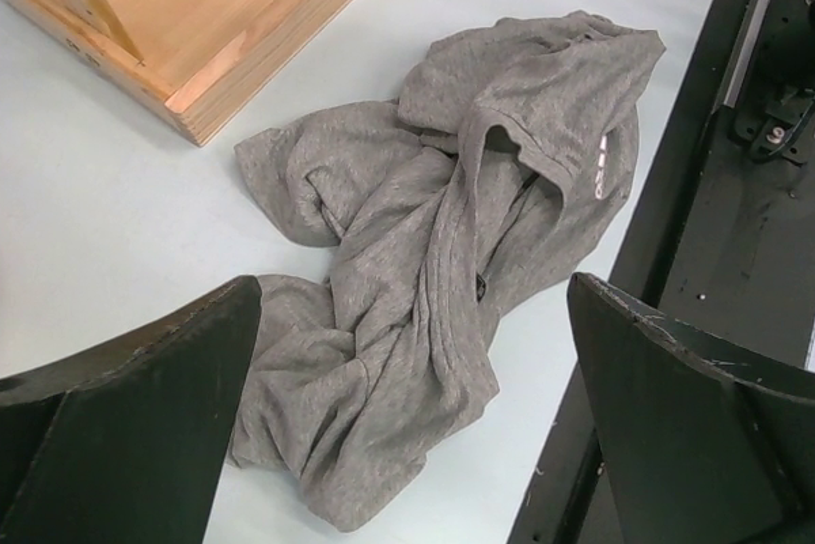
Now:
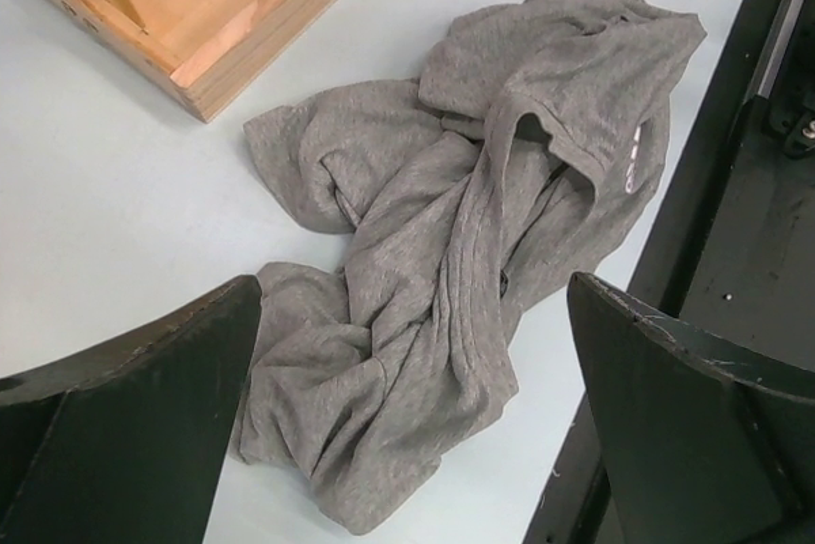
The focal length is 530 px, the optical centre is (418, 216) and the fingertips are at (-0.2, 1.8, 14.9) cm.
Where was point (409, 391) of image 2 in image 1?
[391, 390]
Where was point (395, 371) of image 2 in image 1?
[378, 371]
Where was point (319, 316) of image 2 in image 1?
[306, 322]
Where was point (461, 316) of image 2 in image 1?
[440, 318]
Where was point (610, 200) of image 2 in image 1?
[582, 206]
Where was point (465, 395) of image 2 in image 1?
[446, 394]
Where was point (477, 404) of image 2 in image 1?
[458, 403]
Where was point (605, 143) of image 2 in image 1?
[572, 152]
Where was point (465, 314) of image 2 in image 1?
[444, 317]
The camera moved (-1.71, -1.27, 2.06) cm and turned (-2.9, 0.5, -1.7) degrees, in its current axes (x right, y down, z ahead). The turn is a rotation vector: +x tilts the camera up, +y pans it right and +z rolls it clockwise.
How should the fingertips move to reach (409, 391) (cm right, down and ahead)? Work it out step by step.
Same point in image 1: (391, 390)
Lens distortion: small
Without the rotation = (391, 390) rotated by (2.9, -0.5, 1.7) degrees = (382, 360)
Parallax in y = 360 - 391 = -31 px
Pixels from centre = 360 - 216 = 144 px
Depth = (focal length * move down - pixels from centre * move ahead) / parallax = (530 * (-1.27) - 144 * 2.06) / (-31) = (-673.1 - 296.64) / (-31) = -969.74 / (-31) = 31.3 cm
Right of the camera = (x - centre x) * depth / focal length = (409 - 418) * 31.3 / 530 = -0.5 cm
Down from the camera = (y - centre y) * depth / focal length = (391 - 216) * 31.3 / 530 = 10.3 cm
From the fingertips = (right, down, depth) - fingertips = (-0.5, 10.3, 31.3) - (-0.2, 1.8, 14.9) = (-0.3, 8.5, 16.4) cm
Between the fingers? no
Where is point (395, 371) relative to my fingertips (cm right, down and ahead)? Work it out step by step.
Same point in image 1: (378, 371)
Lens distortion: small
Without the rotation = (378, 371) rotated by (2.9, -0.5, 1.7) degrees = (370, 341)
Parallax in y = 341 - 371 = -30 px
Pixels from centre = 341 - 216 = 125 px
Depth = (focal length * move down - pixels from centre * move ahead) / parallax = (530 * (-1.27) - 125 * 2.06) / (-30) = (-673.1 - 257.5) / (-30) = -930.6 / (-30) = 31.0 cm
Right of the camera = (x - centre x) * depth / focal length = (395 - 418) * 31.0 / 530 = -1.3 cm
Down from the camera = (y - centre y) * depth / focal length = (371 - 216) * 31.0 / 530 = 9.1 cm
From the fingertips = (right, down, depth) - fingertips = (-1.3, 9.1, 31.0) - (-0.2, 1.8, 14.9) = (-1.1, 7.3, 16.1) cm
Between the fingers? no
